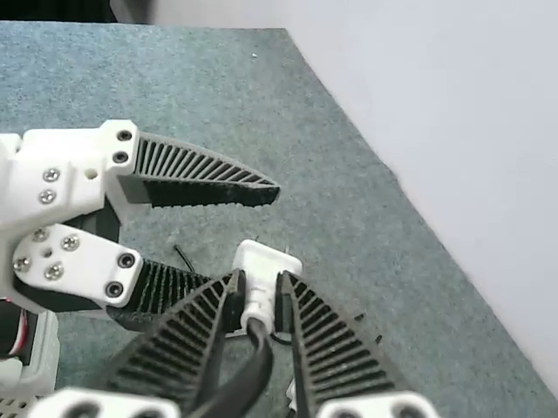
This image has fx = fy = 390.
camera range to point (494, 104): 19 inches
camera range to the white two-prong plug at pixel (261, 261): 5 inches
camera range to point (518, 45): 17 inches
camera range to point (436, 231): 23 inches
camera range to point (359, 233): 21 inches
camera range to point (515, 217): 19 inches
